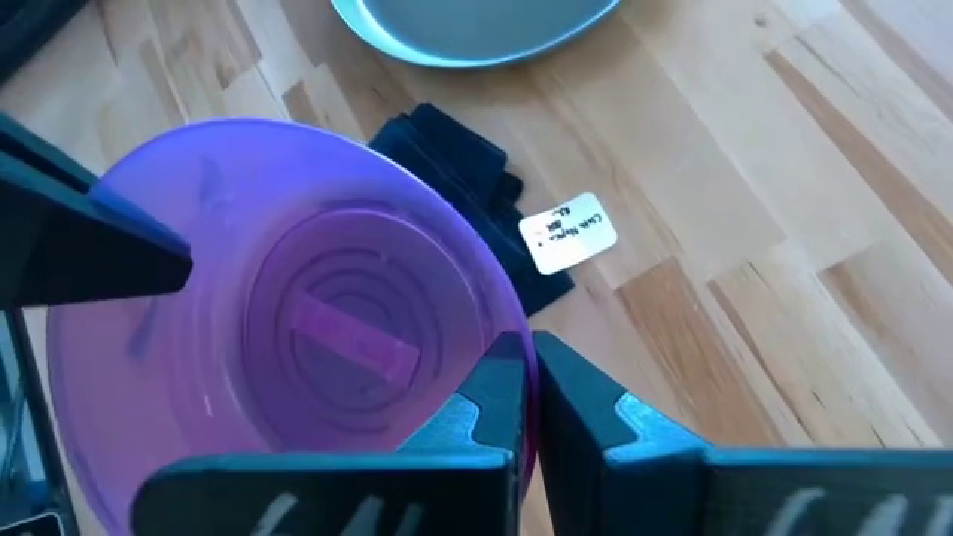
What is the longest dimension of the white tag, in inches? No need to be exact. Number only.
2
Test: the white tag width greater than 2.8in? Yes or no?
no
